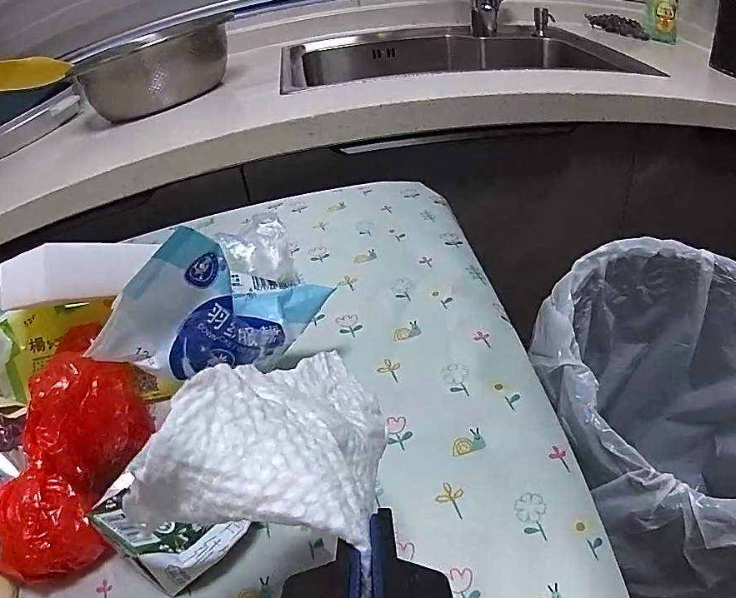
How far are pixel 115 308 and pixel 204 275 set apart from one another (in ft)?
0.15

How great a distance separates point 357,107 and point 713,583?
0.55m

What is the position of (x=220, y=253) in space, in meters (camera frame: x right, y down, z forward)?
(-0.072, -0.024, 0.249)

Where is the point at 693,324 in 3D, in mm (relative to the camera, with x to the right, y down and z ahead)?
(295, 10, 404)

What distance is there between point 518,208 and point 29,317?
58.1 cm

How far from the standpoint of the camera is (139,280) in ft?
0.76

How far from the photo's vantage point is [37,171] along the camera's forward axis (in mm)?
633

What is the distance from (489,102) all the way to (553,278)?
0.31 meters

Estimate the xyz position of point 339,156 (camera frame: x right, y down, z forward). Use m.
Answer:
(-0.032, -0.166, 0.586)

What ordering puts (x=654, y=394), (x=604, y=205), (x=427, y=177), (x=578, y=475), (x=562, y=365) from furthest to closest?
(x=604, y=205) > (x=427, y=177) > (x=654, y=394) > (x=562, y=365) > (x=578, y=475)

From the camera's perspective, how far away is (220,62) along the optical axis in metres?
0.73

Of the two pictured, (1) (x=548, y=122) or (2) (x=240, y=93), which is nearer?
(1) (x=548, y=122)

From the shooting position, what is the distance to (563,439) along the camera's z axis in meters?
0.26

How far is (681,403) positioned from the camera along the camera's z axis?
17.70 inches

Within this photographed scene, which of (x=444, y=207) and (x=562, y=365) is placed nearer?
(x=562, y=365)

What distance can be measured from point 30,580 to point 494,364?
0.991ft

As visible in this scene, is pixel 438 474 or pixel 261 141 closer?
pixel 438 474

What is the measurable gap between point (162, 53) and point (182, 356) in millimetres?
585

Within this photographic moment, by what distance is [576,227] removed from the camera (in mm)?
699

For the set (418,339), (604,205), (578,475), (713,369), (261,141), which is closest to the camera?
(578,475)

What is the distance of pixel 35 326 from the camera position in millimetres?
293

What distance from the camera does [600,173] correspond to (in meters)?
0.65

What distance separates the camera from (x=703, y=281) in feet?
1.24
